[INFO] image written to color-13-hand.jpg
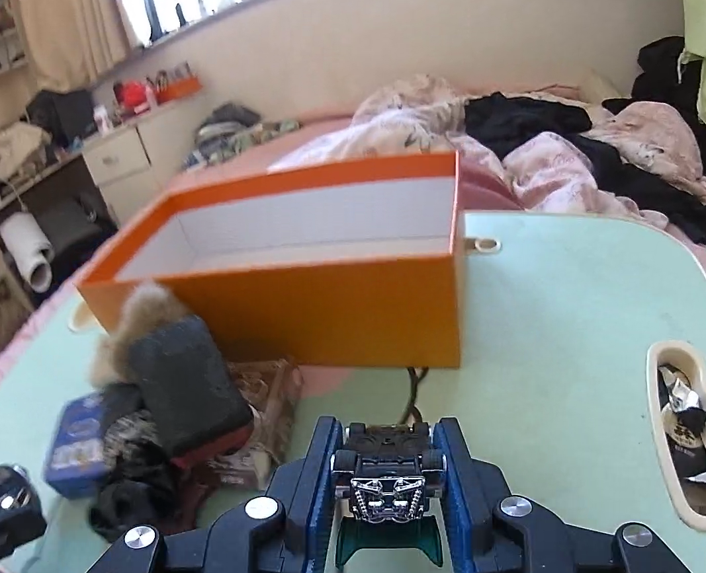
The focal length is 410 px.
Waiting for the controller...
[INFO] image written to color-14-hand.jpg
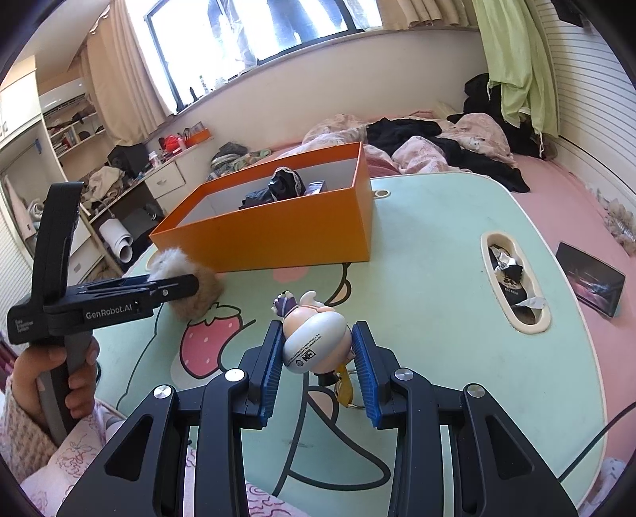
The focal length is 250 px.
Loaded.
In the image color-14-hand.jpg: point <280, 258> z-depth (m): 0.216
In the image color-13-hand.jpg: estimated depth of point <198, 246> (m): 0.340
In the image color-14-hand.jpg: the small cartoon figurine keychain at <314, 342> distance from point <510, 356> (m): 0.116
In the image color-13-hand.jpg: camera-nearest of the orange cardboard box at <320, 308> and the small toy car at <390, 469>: small toy car
